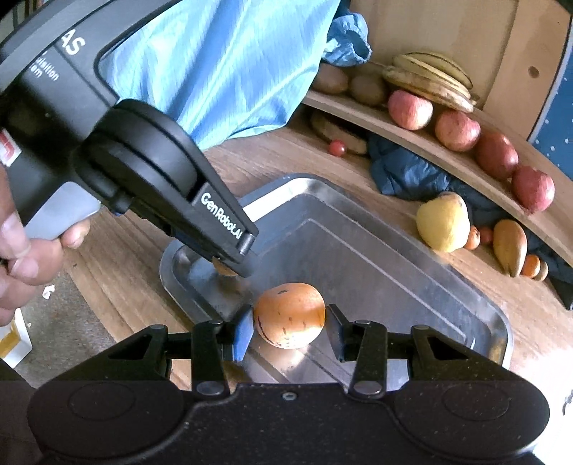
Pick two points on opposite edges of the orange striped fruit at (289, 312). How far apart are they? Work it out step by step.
Physical span ≈ 3.6 cm
Edges: (289, 283), (289, 349)
Span in the image = 349 − 283 = 66 px
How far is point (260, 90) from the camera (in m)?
0.310
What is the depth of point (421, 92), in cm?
27.6
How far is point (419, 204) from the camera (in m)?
0.327
